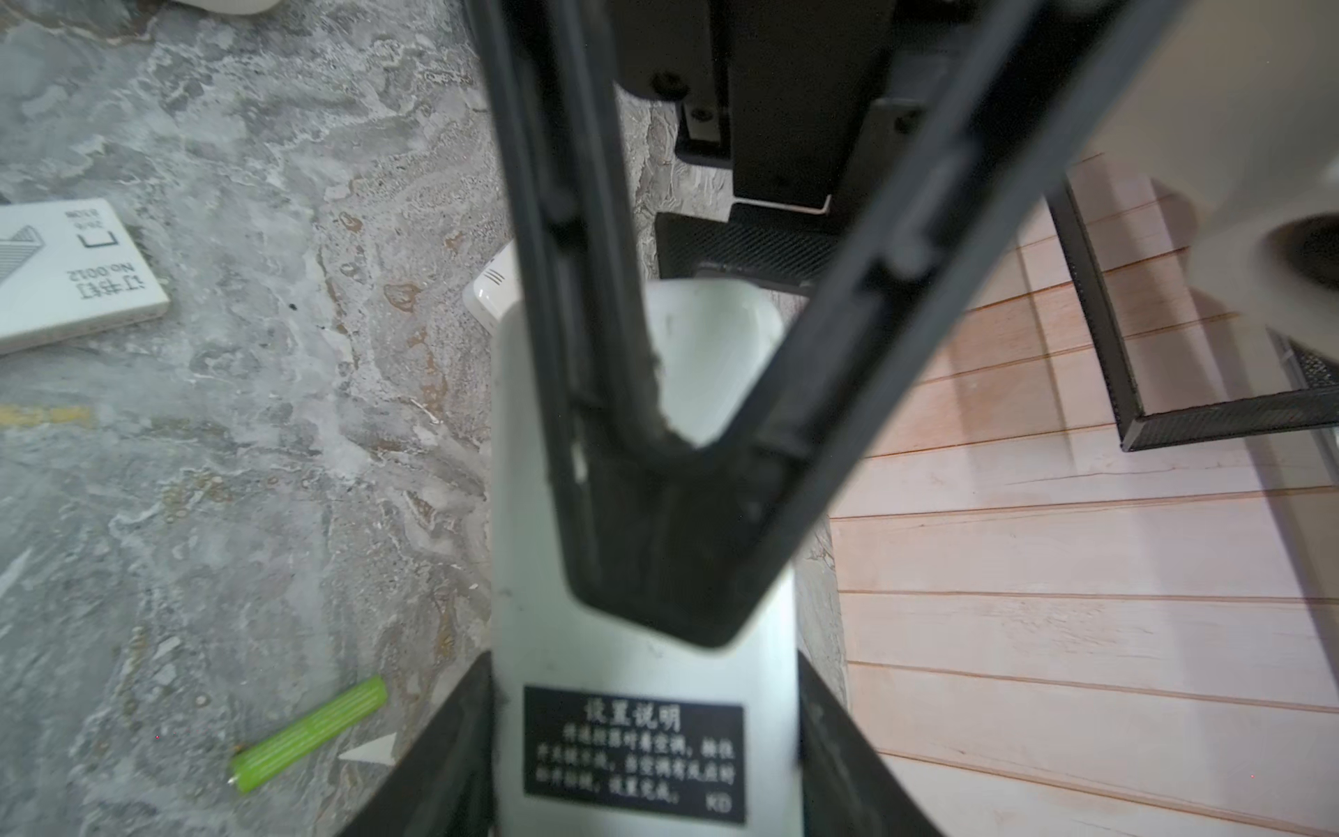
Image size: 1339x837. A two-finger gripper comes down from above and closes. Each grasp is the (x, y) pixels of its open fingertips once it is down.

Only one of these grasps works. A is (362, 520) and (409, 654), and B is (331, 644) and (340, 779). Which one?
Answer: B

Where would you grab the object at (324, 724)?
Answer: [[297, 674], [324, 775]]

